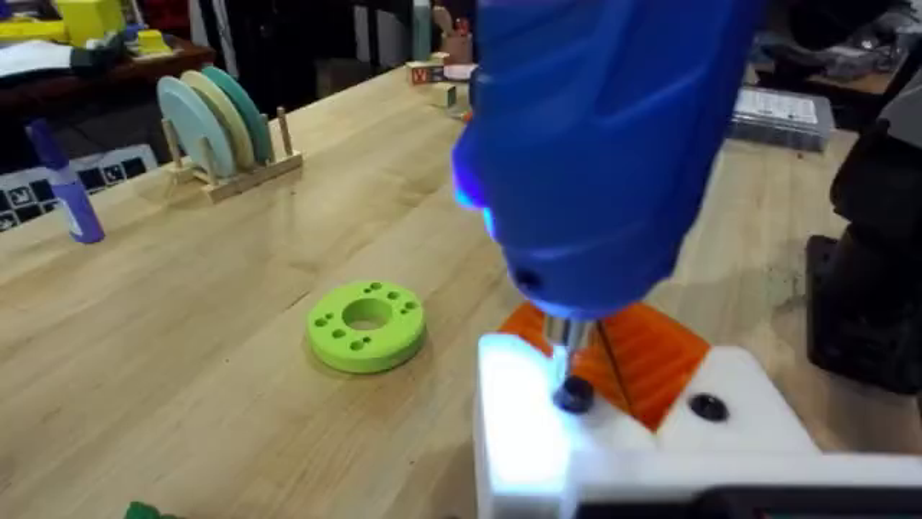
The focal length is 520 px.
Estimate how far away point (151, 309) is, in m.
0.429
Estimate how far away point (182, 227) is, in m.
0.530
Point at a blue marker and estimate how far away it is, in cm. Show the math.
Location: (68, 189)
Edges: (38, 120), (91, 243)
Size in the image = √((91 - 38)² + (243 - 120)²) = 134 px
Real size ≈ 11.6 cm
Depth = focal length · real size / size in the image = 520 · 11.6 / 134 = 45.0 cm
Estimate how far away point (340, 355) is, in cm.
36.5
